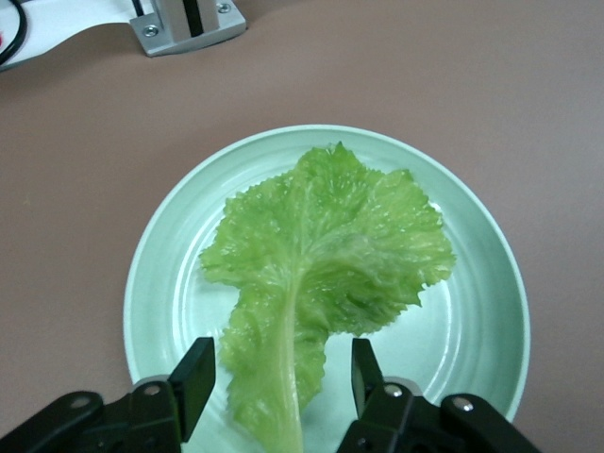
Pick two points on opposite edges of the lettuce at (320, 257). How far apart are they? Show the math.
Real size ≈ 13.1 cm
Edges: (228, 368), (394, 171)
Size in pixels = √((394 - 228)² + (368 - 171)²) = 258 px
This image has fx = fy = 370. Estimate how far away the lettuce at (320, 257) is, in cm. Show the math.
Depth = focal length × real size / size in pixels = 370 × 13.1 / 258 = 18.8 cm
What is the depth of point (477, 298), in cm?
20.5
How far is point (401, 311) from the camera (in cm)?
20.4
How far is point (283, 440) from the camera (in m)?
0.15
